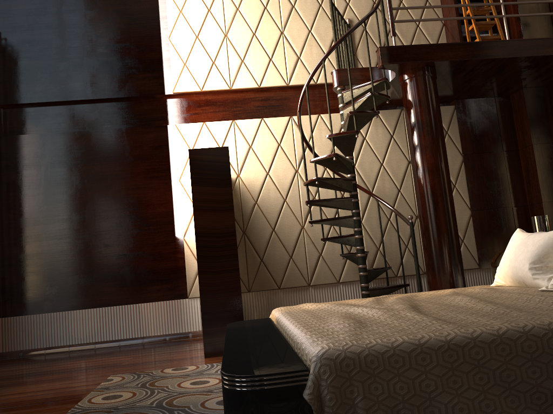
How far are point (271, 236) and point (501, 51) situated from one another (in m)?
2.69

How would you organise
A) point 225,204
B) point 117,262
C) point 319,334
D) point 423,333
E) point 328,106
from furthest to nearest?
point 117,262, point 328,106, point 225,204, point 319,334, point 423,333

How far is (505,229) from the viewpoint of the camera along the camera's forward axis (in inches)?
199

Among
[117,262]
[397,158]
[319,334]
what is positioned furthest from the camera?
[397,158]

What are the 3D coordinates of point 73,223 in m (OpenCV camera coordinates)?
(-1.99, 0.16, 4.70)

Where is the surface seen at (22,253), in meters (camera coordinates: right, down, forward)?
(-2.45, 0.45, 4.63)

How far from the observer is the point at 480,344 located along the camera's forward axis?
1285 mm

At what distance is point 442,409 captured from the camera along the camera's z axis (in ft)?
4.07

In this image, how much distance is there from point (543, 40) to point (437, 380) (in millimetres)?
4022

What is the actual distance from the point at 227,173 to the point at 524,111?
3364 millimetres

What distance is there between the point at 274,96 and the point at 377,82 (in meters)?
1.25

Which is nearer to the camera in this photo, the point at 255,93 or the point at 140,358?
the point at 140,358

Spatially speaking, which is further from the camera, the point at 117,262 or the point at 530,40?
the point at 117,262

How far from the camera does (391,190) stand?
197 inches

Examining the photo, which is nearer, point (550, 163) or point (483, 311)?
point (483, 311)

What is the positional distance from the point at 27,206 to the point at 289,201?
2578mm

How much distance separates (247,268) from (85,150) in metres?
2.01

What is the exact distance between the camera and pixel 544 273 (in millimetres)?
2152

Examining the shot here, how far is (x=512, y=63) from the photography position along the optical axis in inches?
170

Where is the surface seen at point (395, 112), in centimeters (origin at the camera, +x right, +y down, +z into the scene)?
(127, -101, 511)

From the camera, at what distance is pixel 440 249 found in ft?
13.1

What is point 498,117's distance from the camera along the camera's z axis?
5207 mm

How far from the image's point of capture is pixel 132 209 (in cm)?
477
